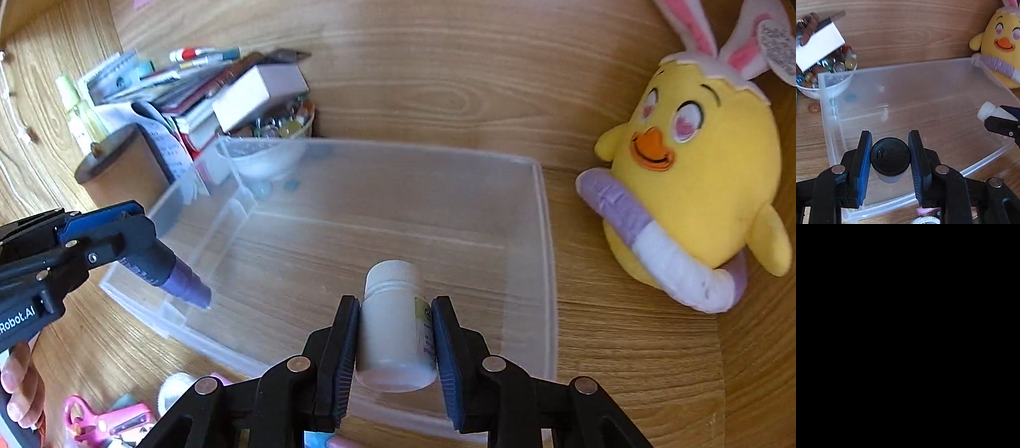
Does the gap between the lens and the white bottle at (994, 112) exceed 0.4 metres? -> Nope.
The yellow chick plush at (1014, 47) is it farther from camera than the black cap at (890, 156)? -> Yep.
I'd like the distance from the camera to the spot at (1008, 156). Roughly is fine. -> 0.25 metres.
Depth estimate for the spot at (799, 27), please. Roughly is fine. -> 0.20 metres.
What's the depth to the spot at (1014, 85)? Roughly is fine. -> 0.32 metres.
Any idea how far the spot at (1008, 156) is from the white bottle at (994, 112)? Roughly is fine. -> 0.11 metres.
